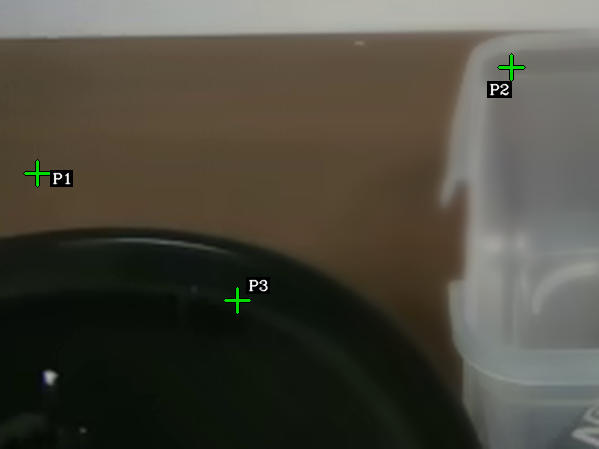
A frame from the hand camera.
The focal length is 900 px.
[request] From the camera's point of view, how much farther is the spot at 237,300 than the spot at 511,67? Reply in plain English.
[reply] 51mm, approximately.
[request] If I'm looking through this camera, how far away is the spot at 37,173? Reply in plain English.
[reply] Around 531mm.
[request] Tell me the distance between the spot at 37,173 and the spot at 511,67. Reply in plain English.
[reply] Roughly 296mm.
